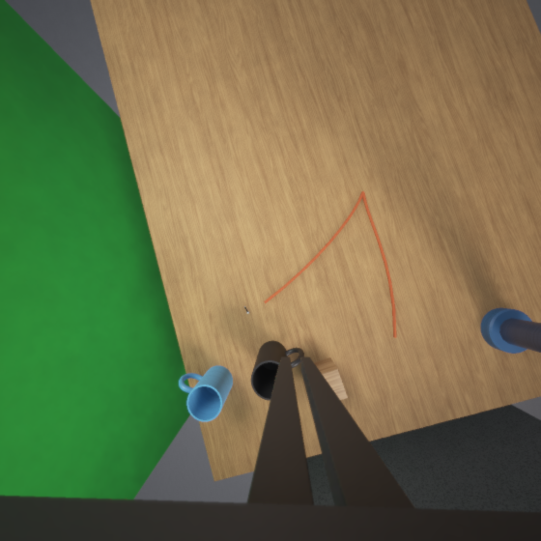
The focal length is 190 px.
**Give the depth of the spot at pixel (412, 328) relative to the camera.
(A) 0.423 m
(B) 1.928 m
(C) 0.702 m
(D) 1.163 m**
A

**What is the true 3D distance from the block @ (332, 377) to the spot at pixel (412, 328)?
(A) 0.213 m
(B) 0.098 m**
A

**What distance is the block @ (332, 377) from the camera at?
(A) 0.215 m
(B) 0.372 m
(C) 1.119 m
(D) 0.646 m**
B

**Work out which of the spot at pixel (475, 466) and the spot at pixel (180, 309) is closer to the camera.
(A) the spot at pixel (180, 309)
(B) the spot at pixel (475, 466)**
A

